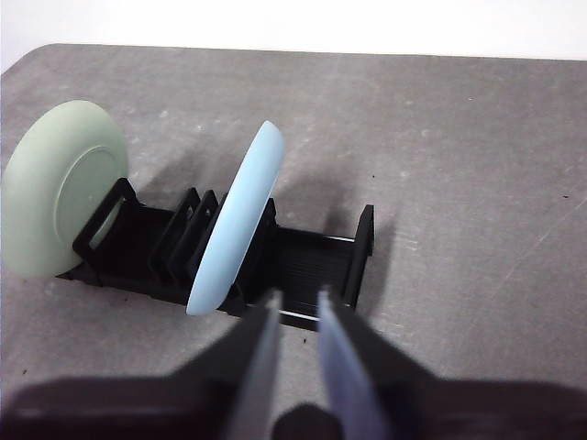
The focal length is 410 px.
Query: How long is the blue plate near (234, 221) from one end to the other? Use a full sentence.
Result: The estimated length of the blue plate near (234, 221) is 17.2 cm.
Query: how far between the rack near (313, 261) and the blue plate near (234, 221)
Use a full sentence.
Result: Going straight from the rack to the blue plate near (234, 221) covers 18.6 cm.
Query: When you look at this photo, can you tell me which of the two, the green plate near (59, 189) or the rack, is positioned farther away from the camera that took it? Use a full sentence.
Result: Of the green plate near (59, 189) and the rack, the more distant from the viewpoint is the rack.
